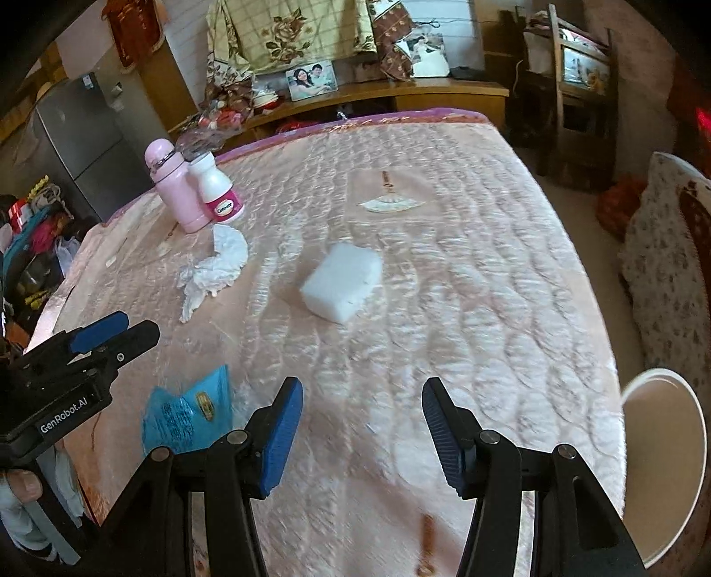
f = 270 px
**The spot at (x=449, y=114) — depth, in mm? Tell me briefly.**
Roughly 457 mm.

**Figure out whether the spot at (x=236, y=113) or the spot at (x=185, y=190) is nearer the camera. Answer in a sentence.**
The spot at (x=185, y=190) is closer to the camera.

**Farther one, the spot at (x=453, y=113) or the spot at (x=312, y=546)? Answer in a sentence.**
The spot at (x=453, y=113) is deeper.

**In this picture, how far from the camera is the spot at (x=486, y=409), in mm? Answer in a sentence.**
It's 154 mm away.

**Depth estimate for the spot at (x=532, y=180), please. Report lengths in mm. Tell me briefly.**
Roughly 281 mm from the viewpoint.

